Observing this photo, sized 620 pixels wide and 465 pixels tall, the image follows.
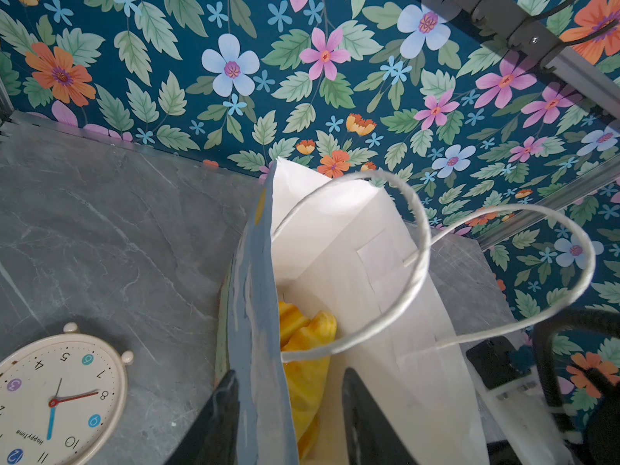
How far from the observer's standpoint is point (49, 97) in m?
0.408

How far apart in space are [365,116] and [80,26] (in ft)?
1.495

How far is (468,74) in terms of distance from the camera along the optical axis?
0.462m

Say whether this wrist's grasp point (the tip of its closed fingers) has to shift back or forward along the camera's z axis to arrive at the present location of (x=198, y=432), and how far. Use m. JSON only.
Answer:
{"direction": "back", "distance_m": 0.029}

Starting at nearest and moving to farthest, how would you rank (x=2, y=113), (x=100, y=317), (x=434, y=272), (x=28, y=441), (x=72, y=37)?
(x=28, y=441)
(x=100, y=317)
(x=72, y=37)
(x=2, y=113)
(x=434, y=272)

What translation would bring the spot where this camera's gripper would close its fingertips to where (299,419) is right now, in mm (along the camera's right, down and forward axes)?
(-3, 107, 141)

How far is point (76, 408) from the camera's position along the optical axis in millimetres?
245

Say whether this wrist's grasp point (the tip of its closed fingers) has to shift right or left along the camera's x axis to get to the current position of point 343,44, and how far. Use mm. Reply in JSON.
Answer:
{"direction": "right", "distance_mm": 56}

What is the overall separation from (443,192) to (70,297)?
0.767m

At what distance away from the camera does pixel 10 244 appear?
307 millimetres

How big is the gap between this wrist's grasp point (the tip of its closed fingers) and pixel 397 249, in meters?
0.167

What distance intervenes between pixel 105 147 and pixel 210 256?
264mm

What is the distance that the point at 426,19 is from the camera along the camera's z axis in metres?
0.391

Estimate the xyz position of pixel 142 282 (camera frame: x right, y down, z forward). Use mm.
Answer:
(-241, 67, 356)

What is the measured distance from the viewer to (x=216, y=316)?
1.242 ft

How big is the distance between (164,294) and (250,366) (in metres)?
0.272

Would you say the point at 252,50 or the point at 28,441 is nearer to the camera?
the point at 28,441

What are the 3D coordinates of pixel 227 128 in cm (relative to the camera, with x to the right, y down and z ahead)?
(-16.0, -18.5, 48.9)

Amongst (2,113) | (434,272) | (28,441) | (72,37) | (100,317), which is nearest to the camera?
(28,441)

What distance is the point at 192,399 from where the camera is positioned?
0.316 m

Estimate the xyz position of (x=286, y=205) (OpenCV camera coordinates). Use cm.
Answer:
(-2.3, -2.3, 24.3)

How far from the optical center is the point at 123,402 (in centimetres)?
26.3

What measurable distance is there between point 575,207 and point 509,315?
304 mm

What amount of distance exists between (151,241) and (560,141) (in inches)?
32.65

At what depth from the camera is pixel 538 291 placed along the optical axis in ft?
2.447

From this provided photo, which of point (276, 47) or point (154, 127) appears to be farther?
point (154, 127)
